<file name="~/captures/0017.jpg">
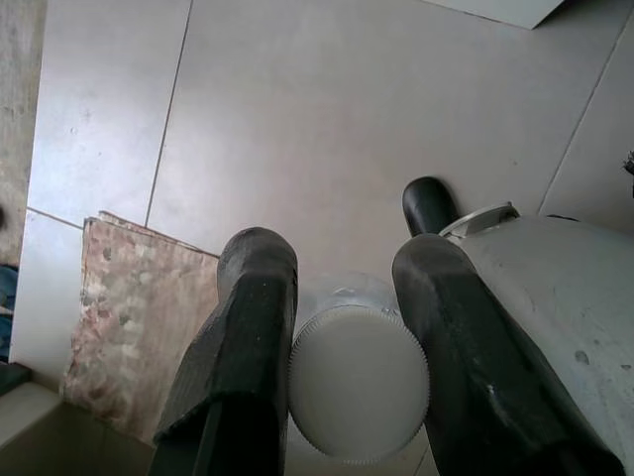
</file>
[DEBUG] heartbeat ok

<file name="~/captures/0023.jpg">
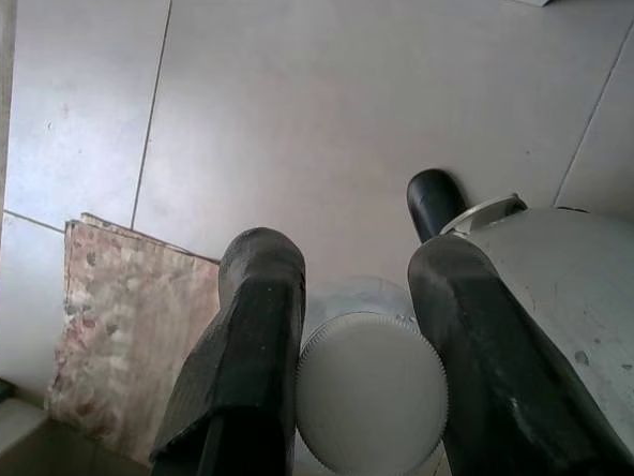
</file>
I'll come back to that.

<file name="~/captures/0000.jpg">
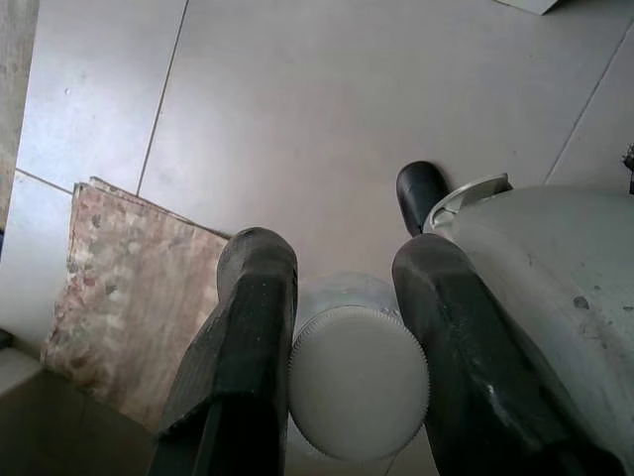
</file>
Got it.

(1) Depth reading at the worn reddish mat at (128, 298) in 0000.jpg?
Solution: about 75.4 cm
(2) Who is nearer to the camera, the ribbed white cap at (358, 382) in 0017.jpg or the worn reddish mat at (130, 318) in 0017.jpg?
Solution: the ribbed white cap
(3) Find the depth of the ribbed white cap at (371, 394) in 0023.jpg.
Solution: about 7.2 cm
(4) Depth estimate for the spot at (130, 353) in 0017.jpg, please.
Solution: about 78.3 cm
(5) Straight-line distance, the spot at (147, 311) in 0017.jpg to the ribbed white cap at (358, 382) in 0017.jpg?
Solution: about 76.7 cm
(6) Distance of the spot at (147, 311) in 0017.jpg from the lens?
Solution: about 75.5 cm
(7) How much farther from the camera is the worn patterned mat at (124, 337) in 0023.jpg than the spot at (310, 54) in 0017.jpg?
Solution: 18.2 cm
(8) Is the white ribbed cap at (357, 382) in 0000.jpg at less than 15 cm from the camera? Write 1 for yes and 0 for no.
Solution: 1
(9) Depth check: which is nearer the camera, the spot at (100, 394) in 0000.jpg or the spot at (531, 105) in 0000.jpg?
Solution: the spot at (531, 105) in 0000.jpg
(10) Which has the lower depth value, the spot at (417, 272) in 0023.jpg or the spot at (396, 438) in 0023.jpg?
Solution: the spot at (396, 438) in 0023.jpg
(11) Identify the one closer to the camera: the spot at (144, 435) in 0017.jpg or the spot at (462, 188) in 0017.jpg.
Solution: the spot at (462, 188) in 0017.jpg
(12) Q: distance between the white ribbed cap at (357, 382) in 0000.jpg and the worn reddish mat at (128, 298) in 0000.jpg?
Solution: about 77.8 cm
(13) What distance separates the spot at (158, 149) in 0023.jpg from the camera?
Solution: about 68.2 cm
